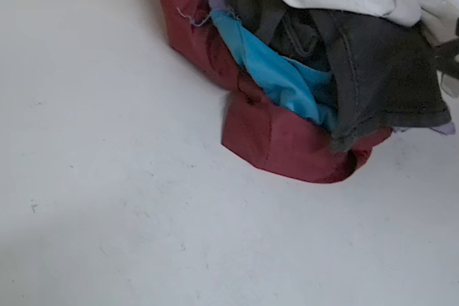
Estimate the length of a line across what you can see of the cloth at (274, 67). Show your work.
True size ≈ 14.4 cm
Opposite edges: (210, 19), (334, 112)
Size in pixels = sqrt((334 - 210)^2 + (112 - 19)^2) = 155 px
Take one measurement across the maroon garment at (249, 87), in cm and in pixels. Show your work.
True size ≈ 23.2 cm
Opposite edges: (165, 16), (350, 174)
Size in pixels = sqrt((350 - 165)^2 + (174 - 16)^2) = 243 px
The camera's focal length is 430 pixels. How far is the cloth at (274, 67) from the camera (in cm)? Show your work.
Distance = focal length * true size / size in pixels = 430 * 14.4 / 155 = 39.9 cm
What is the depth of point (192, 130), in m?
0.380
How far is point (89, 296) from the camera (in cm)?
26.8
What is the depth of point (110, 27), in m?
0.424
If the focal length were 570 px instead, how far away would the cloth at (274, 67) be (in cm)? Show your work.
Distance = focal length * true size / size in pixels = 570 * 14.4 / 155 = 53.0 cm
